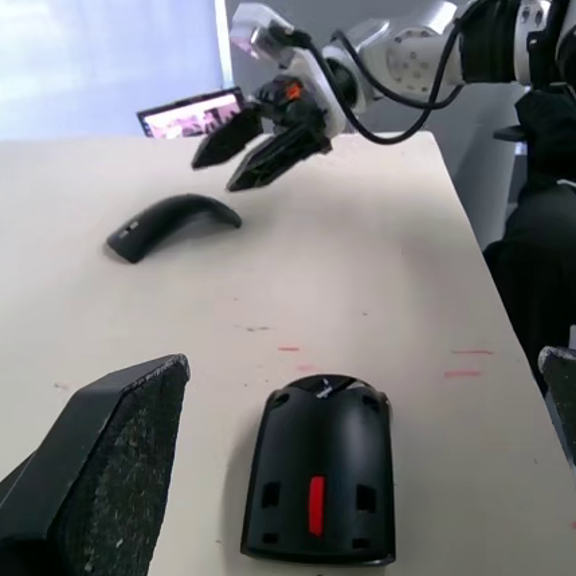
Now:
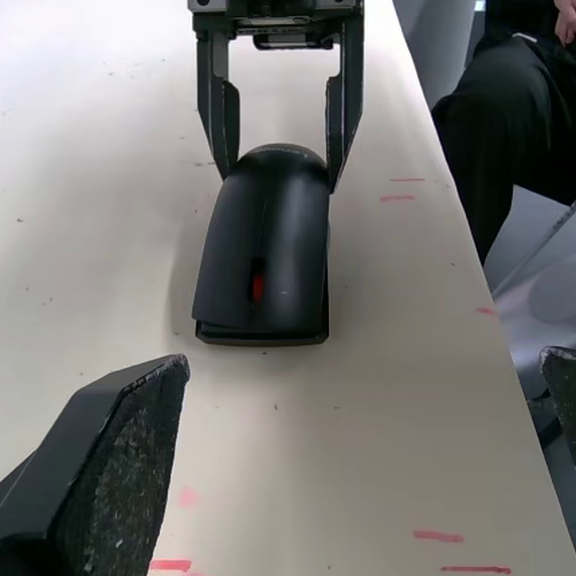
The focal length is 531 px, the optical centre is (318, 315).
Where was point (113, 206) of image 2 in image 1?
hidden
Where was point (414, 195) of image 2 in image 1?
[481, 370]
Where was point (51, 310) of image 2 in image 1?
hidden
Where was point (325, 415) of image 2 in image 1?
out of view
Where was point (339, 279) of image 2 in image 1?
[403, 474]
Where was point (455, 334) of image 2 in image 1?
[546, 555]
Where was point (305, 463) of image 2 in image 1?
out of view
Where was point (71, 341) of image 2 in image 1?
hidden
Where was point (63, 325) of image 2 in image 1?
hidden
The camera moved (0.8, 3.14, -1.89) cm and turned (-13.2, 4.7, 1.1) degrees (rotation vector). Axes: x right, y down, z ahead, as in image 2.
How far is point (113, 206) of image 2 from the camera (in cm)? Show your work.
Match in image 1: hidden, so can't triangulate
Depth ≈ 29.9 cm
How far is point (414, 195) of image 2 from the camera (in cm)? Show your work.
Match in image 1: (481, 370)
Lens distortion: small
Corrected for the turn = (481, 370) rotated by (13.2, -4.7, -1.1) degrees = (435, 244)
Parallax in y = 244 − 195 = 49 px
Pixels from centre = 244 − 315 = -71 px
Depth = (focal length × move down − pixels from centre × move ahead) ÷ parallax = (531 × 3.14 − (-71) × (-1.89)) ÷ 49 = (1667.34 − 134.19) ÷ 49 = 1533.15 ÷ 49 = 31.3 cm
